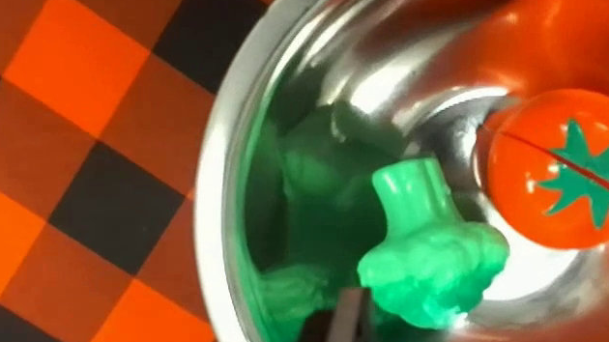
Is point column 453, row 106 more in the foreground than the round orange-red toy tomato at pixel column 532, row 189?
No.
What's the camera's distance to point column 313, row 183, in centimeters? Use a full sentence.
Point column 313, row 183 sits 25.8 centimeters from the camera.
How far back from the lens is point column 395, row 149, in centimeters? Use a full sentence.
Looking through the camera, point column 395, row 149 is about 26.9 centimeters away.
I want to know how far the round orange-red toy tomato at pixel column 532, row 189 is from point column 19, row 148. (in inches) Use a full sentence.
From the round orange-red toy tomato at pixel column 532, row 189 to point column 19, row 148 it is 7.9 inches.
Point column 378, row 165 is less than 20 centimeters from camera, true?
No.
